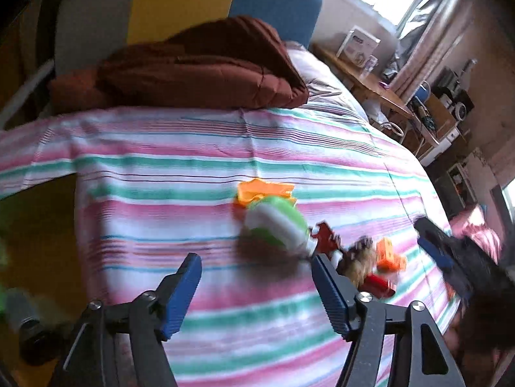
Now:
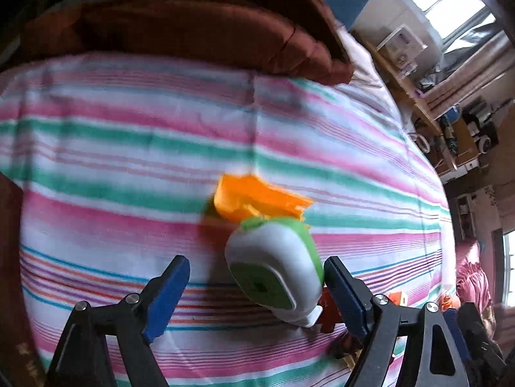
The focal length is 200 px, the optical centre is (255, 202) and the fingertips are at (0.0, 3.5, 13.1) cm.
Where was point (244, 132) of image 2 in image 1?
[246, 150]
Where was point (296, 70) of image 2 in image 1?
[269, 103]
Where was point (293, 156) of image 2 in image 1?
[280, 159]
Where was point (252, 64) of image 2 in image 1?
[240, 105]
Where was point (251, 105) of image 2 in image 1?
[246, 132]
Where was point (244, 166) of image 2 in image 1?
[251, 170]
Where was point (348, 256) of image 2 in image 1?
[331, 216]
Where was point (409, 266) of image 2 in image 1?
[390, 222]
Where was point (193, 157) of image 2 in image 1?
[220, 169]
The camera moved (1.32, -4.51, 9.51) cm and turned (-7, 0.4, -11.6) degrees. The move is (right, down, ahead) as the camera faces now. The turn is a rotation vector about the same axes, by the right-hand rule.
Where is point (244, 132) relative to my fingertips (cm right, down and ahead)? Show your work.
Same point in image 1: (246, 150)
Lens distortion: small
With the camera's turn undone = (246, 150) rotated by (7, -0.4, 11.6) degrees = (258, 122)
Disparity in x = 258 - 244 = 14 px
Pixels from centre = 258 - 255 = 3 px
Depth = (focal length × move right - pixels from centre × move ahead) / disparity = (200 × 1.32 - 3 × 9.51) / 14 = (264 - 28.53) / 14 = 235.47 / 14 = 16.8 cm
Right of the camera ≈ -1.0 cm
Down from the camera ≈ -6.2 cm
Offset = (right, down, depth) - fingertips = (-1.0, -6.2, 16.8) - (0.0, 3.5, 13.1) = (-1.0, -9.7, 3.7) cm
Between the fingers? no
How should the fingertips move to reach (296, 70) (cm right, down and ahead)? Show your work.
Same point in image 1: (269, 103)
Lens distortion: too large to triangulate
Depth ≈ 18.2 cm
Right of the camera ≈ 4.5 cm
Down from the camera ≈ -14.6 cm
Offset = (right, down, depth) - fingertips = (4.5, -14.6, 18.2) - (0.0, 3.5, 13.1) = (4.5, -18.1, 5.1) cm
Between the fingers? no
